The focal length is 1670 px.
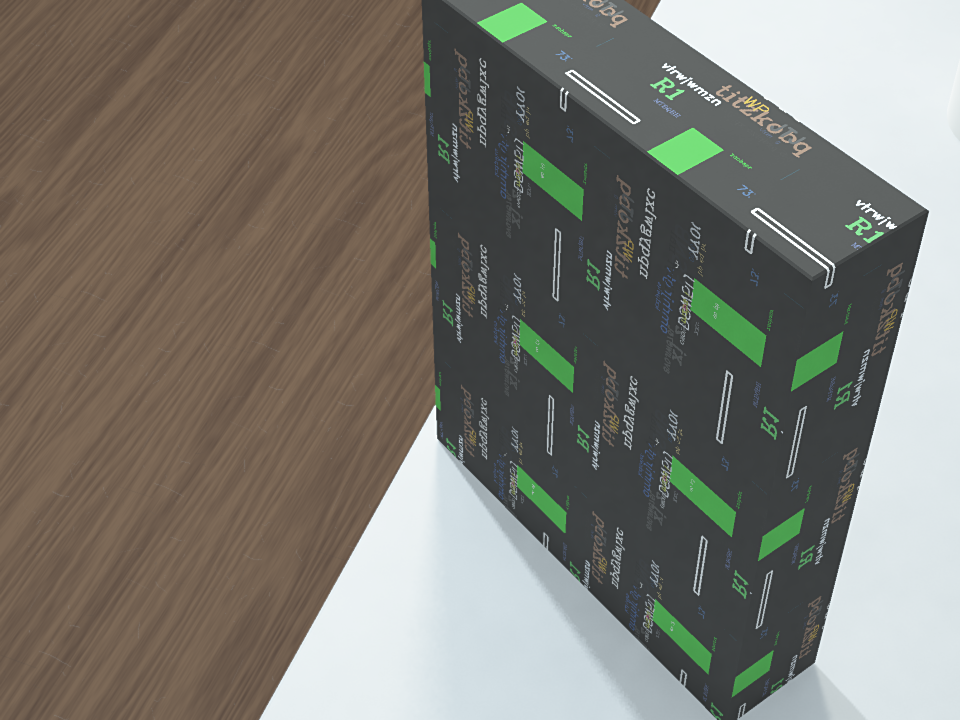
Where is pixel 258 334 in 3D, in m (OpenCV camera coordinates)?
(-0.283, -0.033, 2.134)

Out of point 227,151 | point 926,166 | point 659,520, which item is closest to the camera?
point 659,520

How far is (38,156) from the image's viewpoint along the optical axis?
7.810 feet

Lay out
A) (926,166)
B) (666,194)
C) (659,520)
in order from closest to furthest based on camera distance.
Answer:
(666,194) → (659,520) → (926,166)

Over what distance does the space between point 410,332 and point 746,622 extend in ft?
4.916

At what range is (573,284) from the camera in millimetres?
644

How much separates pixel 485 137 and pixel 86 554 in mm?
1359

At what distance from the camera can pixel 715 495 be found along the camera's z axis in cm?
63.0

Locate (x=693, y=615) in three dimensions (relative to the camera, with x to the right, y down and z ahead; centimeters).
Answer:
(8.8, 10.5, 68.9)

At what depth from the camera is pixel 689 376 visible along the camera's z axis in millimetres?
606

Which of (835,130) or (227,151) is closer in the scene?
(835,130)

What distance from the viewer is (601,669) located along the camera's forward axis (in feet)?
2.407

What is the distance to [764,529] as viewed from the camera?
61.3 cm

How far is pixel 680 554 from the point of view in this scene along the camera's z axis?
2.210ft

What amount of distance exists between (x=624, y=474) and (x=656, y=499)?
0.019 m

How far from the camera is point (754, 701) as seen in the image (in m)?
0.715

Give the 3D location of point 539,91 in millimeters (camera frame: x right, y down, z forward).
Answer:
(21, -97, 600)

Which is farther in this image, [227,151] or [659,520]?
[227,151]

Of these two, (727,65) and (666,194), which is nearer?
(666,194)

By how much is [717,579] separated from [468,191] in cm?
18.5

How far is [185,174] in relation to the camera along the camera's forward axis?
2.352 meters

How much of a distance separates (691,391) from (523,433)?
0.146 metres

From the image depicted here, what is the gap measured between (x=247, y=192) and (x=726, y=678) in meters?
1.728
